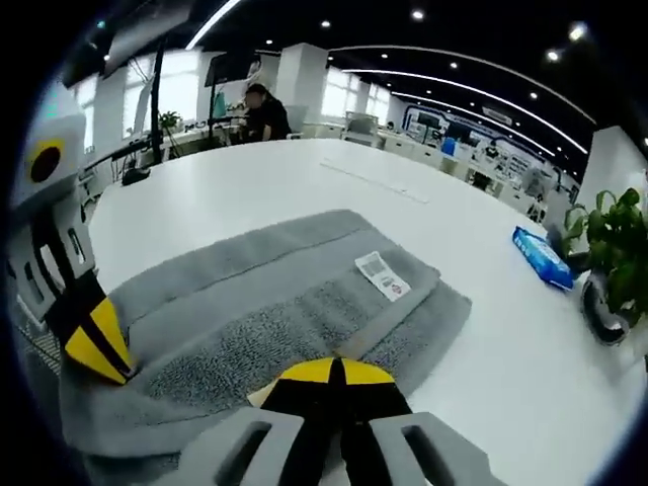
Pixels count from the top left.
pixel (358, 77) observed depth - 4.04 m.
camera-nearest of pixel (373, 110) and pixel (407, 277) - Pixel (407, 277).
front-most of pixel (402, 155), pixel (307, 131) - Pixel (402, 155).
